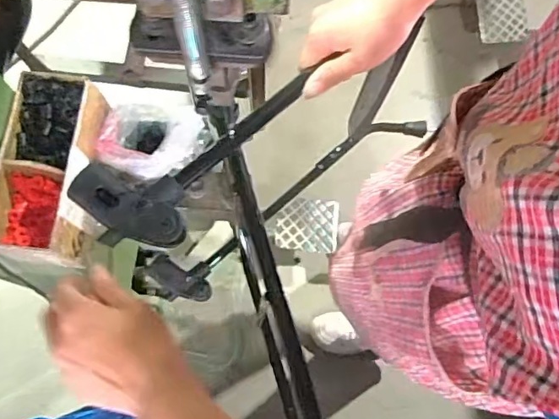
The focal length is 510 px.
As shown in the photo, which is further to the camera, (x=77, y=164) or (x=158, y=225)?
(x=77, y=164)

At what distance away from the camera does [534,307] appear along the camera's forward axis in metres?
0.23

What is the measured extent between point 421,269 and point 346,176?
0.98 meters

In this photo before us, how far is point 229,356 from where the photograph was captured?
127.2 centimetres

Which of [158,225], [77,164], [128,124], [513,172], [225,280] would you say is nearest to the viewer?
[513,172]

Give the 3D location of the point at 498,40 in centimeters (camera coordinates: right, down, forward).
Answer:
(62.3, -48.0, 148.1)

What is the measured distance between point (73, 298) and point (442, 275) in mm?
294

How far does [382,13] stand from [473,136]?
0.16 metres

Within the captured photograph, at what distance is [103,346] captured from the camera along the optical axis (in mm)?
336

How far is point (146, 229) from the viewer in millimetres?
403

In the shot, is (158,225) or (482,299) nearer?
(482,299)

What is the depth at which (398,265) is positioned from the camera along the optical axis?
0.51m

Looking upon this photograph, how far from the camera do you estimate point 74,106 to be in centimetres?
55.3

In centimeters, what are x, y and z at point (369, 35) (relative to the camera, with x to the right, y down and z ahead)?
(7.1, -13.9, 41.3)

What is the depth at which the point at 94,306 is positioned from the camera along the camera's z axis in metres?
0.35

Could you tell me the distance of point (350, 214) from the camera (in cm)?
142.4

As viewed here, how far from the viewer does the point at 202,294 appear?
0.75 meters

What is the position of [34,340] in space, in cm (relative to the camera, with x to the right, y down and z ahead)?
(-67.1, 35.9, 136.6)

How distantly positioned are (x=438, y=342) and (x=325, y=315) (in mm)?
853

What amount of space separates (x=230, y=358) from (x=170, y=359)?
38.36 inches

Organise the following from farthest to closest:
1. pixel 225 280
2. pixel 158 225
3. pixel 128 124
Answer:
pixel 225 280, pixel 128 124, pixel 158 225

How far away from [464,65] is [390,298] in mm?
1179
